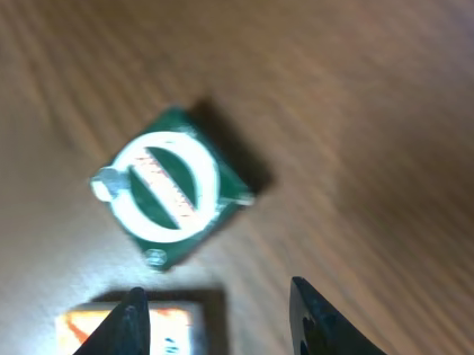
Edge to edge, the teal packet near 170,187 spans 0.06m.
Along the camera's viewing axis, the teal packet near 170,187 is 0.18m out.
